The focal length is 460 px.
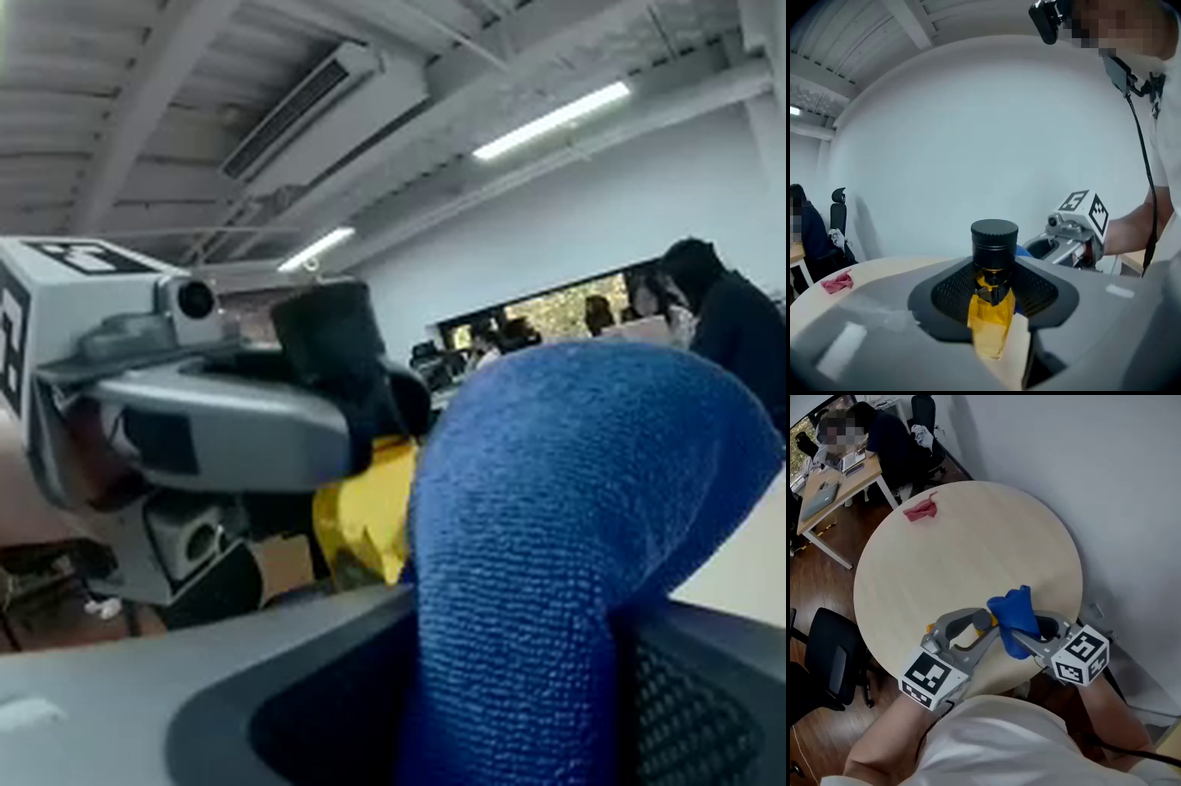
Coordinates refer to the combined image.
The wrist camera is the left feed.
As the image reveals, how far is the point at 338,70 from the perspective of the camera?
221.1cm

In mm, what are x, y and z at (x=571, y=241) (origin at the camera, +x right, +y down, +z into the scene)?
(1670, -1467, 4005)

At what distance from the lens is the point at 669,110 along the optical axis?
2.63m

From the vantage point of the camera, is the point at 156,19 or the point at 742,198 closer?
the point at 156,19

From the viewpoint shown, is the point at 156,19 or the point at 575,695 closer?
the point at 575,695

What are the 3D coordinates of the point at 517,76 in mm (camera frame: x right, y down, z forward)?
(716, -2061, 2526)

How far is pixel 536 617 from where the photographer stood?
77mm

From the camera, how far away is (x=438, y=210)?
4.28 m

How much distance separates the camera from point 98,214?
3108 mm

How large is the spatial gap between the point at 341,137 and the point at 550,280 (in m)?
2.43

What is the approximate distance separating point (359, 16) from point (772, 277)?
3.59 meters

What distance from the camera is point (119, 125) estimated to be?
7.629ft

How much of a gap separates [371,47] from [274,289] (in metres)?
3.56

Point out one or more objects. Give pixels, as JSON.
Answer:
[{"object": "thick blue cloth", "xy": [554, 542]}]

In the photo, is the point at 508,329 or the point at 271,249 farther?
the point at 271,249

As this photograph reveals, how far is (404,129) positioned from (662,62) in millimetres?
2254

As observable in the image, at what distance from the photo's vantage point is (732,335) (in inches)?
46.29

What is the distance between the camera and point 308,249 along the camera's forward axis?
4.63 meters
